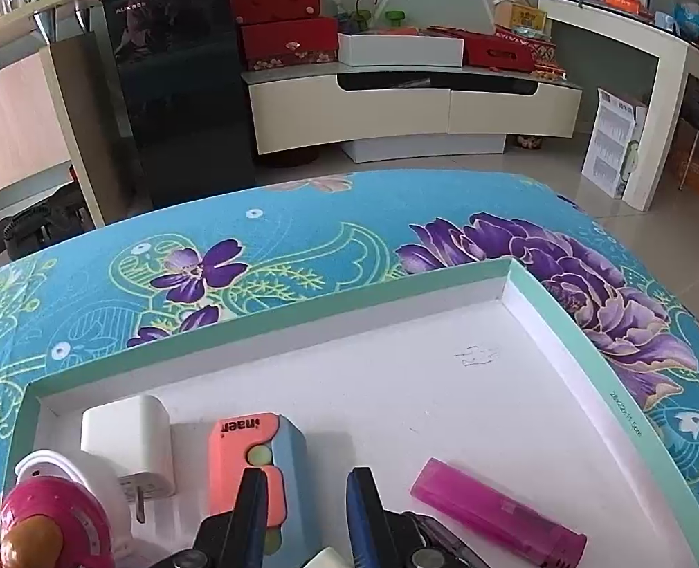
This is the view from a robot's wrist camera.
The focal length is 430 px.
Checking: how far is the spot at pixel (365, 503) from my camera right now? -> Around 0.092m.
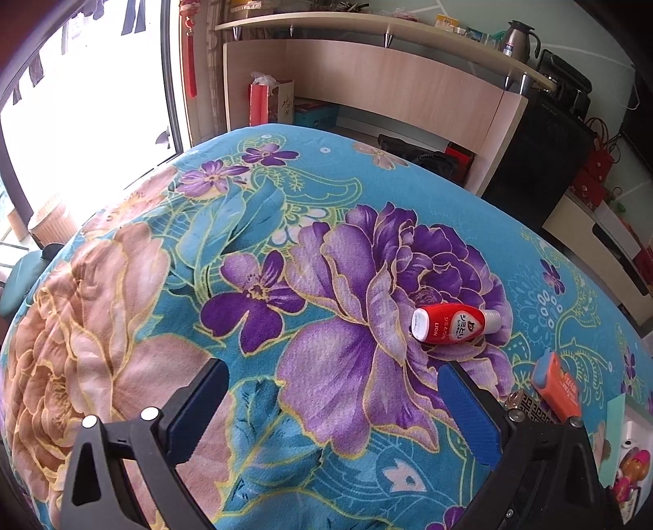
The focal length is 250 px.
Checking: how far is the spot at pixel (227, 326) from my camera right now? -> Around 0.143m.
